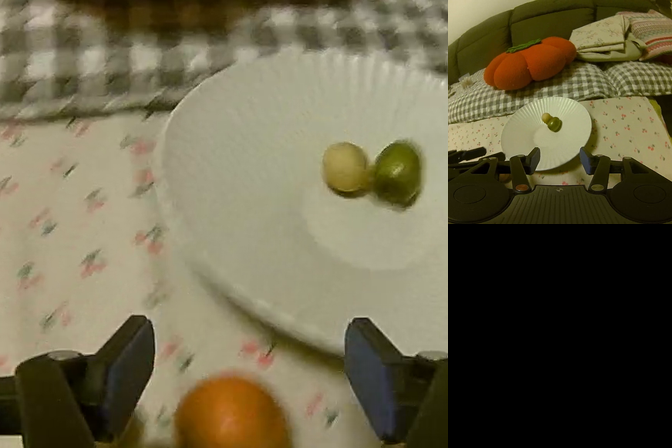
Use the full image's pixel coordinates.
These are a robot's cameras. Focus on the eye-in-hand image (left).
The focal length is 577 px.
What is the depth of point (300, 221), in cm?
28.6
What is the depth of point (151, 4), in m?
0.346
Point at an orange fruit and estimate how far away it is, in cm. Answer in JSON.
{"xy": [233, 429], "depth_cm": 17.8}
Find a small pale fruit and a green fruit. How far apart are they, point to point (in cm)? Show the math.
Small pale fruit: pixel (345, 167), depth ≈ 30.0 cm
Green fruit: pixel (398, 172), depth ≈ 28.8 cm
Difference in the image plane ≈ 2.7 cm
Depth difference = 30.0 - 28.8 = 1.2 cm
Straight-line distance = sqrt(difference in the image plane^2 + depth difference^2) = sqrt(2.7^2 + 1.2^2) = 3.0 cm
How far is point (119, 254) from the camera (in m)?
0.261
